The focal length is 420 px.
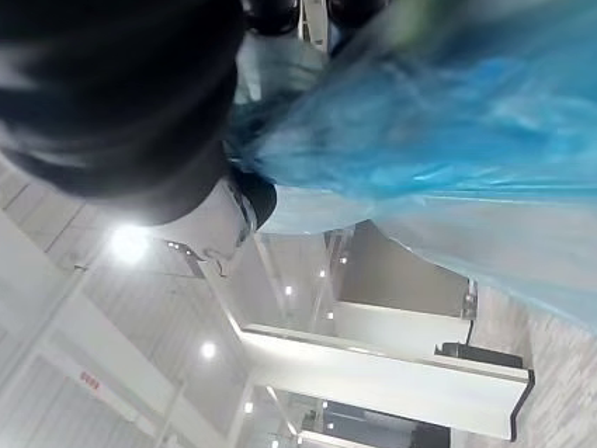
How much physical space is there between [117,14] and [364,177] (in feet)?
0.21

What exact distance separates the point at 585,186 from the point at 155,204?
8.1 centimetres

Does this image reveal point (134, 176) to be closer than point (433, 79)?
Yes

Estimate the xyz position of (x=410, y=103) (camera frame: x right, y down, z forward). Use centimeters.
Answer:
(2.3, -2.5, 8.8)

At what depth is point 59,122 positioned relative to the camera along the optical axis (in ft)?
0.17

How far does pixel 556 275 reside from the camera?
0.353ft

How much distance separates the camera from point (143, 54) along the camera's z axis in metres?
0.05

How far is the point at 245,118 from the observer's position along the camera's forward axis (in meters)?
0.10

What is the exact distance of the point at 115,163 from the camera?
6.0cm

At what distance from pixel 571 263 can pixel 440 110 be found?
5.3 cm

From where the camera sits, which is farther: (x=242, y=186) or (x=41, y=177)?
(x=242, y=186)

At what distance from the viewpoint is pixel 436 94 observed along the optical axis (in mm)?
86

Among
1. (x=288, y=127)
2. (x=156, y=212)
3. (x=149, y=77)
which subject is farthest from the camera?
(x=288, y=127)

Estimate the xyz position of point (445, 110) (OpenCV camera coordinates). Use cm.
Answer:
(2.9, -2.3, 8.6)

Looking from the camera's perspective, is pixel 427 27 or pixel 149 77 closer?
pixel 149 77

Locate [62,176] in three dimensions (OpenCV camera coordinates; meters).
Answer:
(-0.036, -0.007, 0.062)

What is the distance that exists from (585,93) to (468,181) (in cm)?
2.5

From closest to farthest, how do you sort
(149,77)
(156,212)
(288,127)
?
(149,77) < (156,212) < (288,127)

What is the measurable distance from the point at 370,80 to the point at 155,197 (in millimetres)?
50

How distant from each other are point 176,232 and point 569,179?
8.0 centimetres

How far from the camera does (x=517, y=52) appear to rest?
3.00 inches

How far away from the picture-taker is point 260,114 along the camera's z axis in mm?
101

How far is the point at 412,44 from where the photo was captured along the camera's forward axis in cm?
8.4
